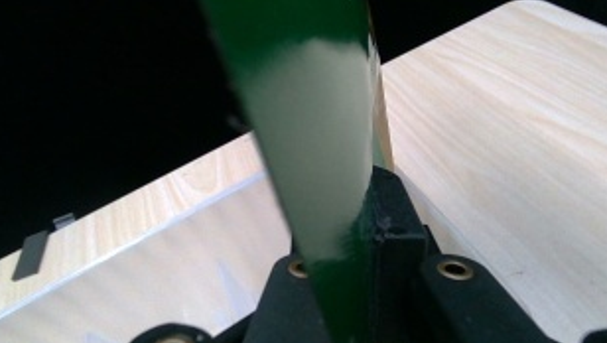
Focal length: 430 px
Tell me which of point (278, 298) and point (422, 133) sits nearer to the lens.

point (278, 298)

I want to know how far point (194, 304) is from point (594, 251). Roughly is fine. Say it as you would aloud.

twenty-three centimetres

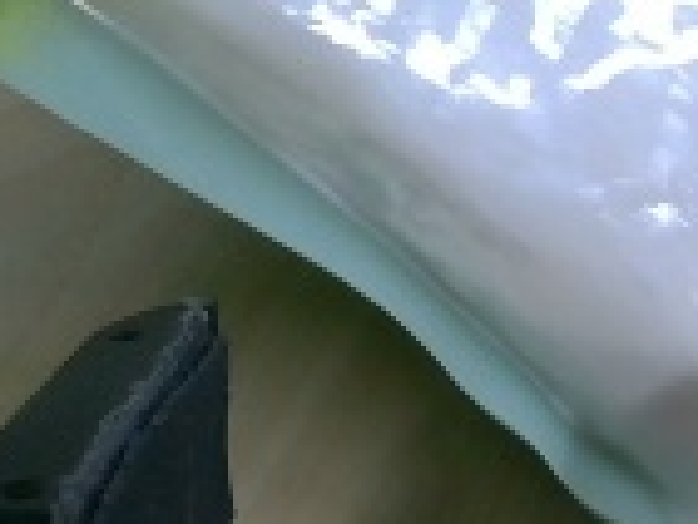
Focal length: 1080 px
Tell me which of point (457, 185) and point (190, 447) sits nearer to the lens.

point (190, 447)

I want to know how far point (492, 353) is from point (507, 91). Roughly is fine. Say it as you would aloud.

three centimetres

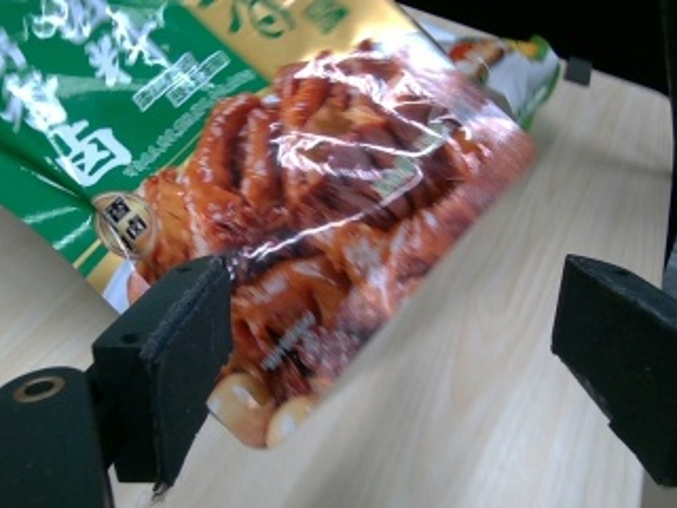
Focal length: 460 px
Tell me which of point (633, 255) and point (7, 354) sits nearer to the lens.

point (7, 354)

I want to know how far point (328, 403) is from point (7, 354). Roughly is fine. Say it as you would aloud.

twelve centimetres

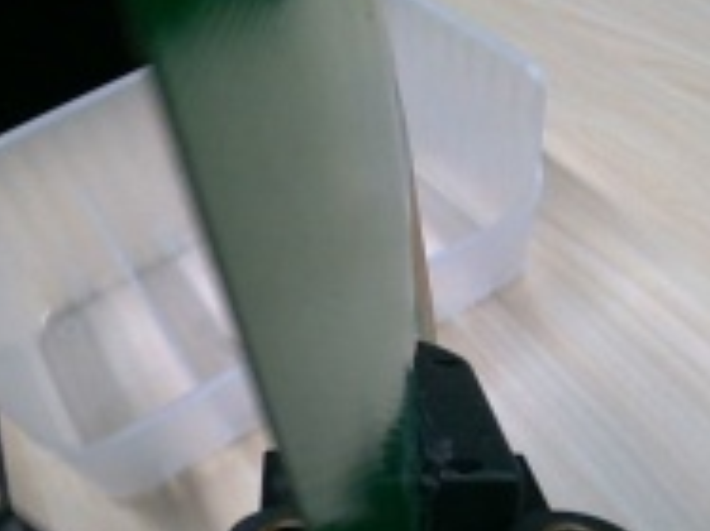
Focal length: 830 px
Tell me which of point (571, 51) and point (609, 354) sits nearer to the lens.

point (609, 354)

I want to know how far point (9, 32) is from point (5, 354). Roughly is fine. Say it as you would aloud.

seventy centimetres

